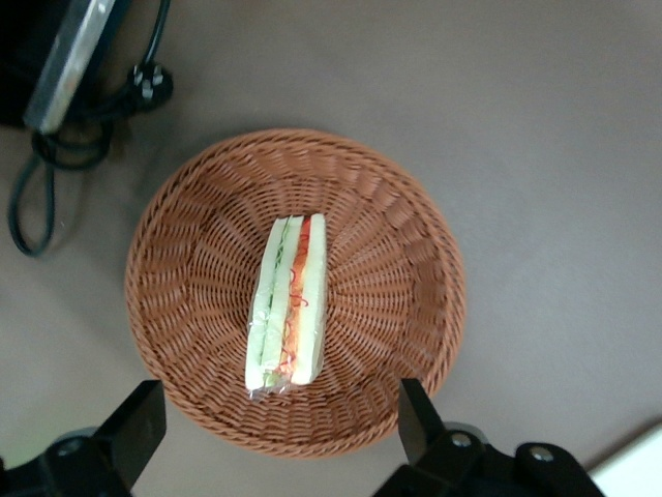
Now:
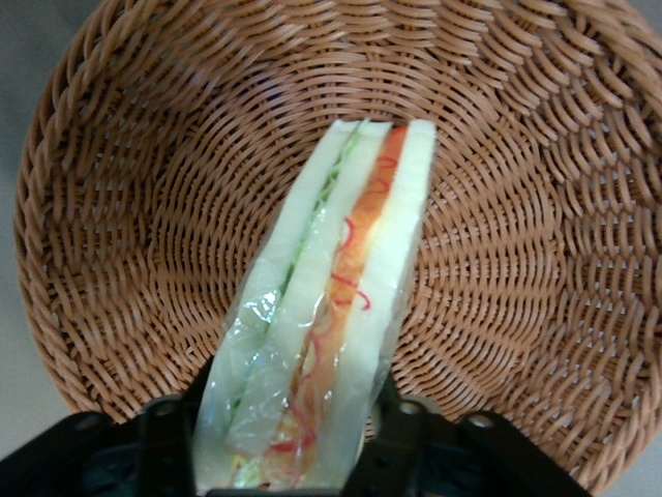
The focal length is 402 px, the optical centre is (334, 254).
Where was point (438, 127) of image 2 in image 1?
[326, 214]
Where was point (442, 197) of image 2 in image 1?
[340, 245]
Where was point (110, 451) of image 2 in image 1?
on the gripper
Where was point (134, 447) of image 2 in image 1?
on the gripper
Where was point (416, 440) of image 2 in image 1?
on the gripper
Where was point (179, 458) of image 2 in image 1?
on the gripper
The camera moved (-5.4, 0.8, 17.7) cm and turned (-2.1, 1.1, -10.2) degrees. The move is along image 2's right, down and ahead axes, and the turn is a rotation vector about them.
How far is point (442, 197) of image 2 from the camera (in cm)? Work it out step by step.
In image 1: (340, 245)
Lens distortion: small
With the camera's turn undone = (340, 245) rotated by (2.1, -1.1, 10.2) degrees = (335, 231)
Shift in x = 335 - 442 = -107 px
Pixels from centre = 335 - 334 = 1 px
Depth = (focal length × move right - pixels from centre × move ahead) / shift = (402 × (-5.4) - 1 × 17.7) / (-107) = (-2170.8 - 17.7) / (-107) = -2188.5 / (-107) = 20.5 cm
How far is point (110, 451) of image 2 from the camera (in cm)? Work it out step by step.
In image 1: it moves with the camera, so can't triangulate
Estimated depth ≈ 9.9 cm
